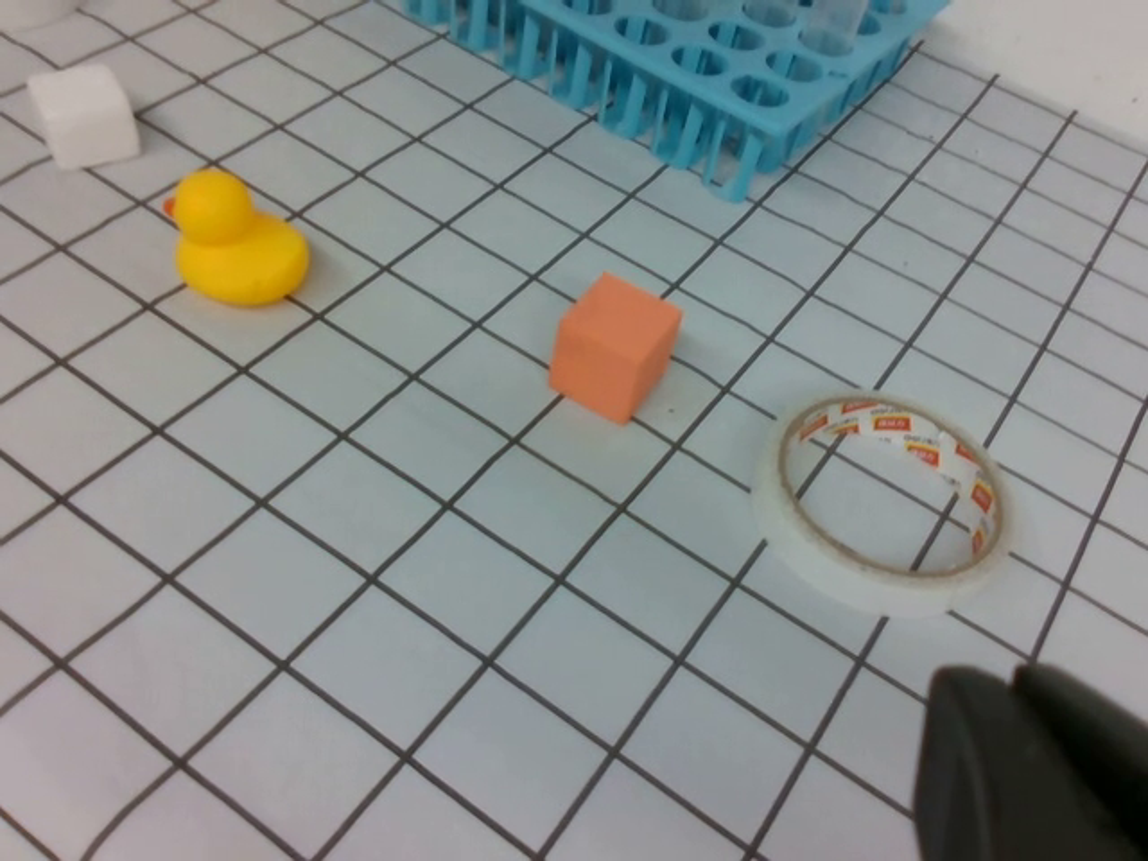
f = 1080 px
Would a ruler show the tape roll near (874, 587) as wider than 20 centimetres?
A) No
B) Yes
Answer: A
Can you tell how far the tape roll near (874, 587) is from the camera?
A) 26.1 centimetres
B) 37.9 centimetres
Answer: B
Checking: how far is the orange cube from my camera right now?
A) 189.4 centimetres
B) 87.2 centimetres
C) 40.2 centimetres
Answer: C
